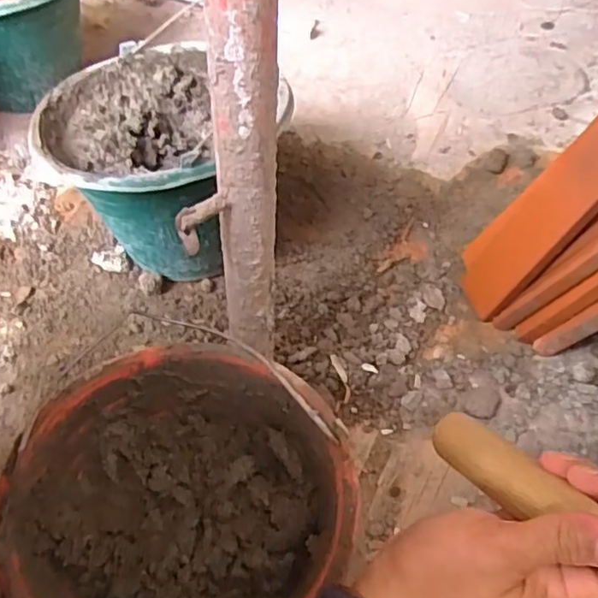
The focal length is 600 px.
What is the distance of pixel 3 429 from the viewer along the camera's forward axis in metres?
0.610

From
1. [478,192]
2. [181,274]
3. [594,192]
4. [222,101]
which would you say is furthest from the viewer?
[478,192]

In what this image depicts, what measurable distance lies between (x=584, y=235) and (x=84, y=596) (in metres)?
0.545

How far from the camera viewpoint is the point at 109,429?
46.9 cm

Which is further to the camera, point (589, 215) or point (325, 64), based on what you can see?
point (325, 64)

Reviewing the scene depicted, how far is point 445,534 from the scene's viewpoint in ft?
0.808

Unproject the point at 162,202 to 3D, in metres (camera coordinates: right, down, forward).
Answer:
(-0.137, -0.091, 0.626)

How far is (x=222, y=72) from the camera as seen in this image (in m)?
0.381

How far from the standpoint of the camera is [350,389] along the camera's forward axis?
0.630 metres

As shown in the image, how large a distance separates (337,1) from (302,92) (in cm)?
31.5

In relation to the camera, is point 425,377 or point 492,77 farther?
point 492,77

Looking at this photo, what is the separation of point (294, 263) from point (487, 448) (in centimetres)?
48.0

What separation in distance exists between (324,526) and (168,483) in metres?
0.132

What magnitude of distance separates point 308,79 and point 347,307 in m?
0.499

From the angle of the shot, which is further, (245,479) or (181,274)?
(181,274)

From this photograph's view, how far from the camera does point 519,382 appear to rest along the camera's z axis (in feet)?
2.098

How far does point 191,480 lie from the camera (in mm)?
459

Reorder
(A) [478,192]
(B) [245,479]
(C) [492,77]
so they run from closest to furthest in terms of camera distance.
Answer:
(B) [245,479] < (A) [478,192] < (C) [492,77]

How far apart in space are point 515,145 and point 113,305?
2.034ft

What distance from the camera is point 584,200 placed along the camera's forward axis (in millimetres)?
591

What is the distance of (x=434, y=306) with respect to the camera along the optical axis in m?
0.705

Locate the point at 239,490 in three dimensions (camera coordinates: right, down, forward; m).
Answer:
(-0.046, 0.148, 0.440)

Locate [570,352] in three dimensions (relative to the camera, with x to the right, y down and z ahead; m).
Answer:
(0.302, 0.064, 0.666)
